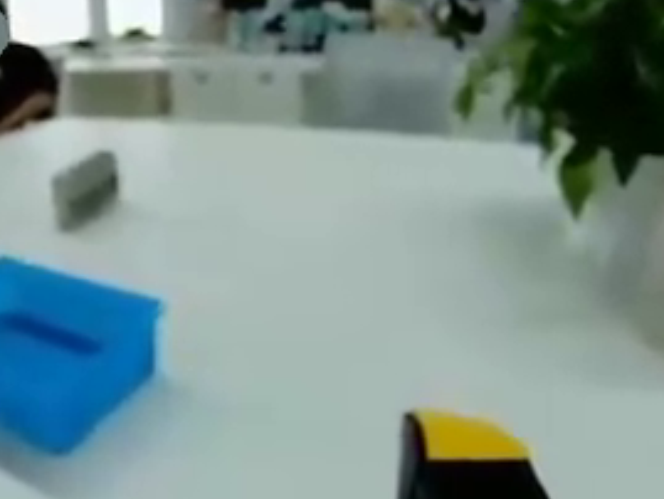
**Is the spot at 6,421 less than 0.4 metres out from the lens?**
Yes.

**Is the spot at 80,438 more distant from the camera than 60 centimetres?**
No.

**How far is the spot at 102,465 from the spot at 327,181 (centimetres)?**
Close to 59 centimetres.

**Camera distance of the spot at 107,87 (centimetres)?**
That's 337 centimetres.

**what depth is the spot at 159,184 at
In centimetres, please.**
I'd say 74 centimetres.

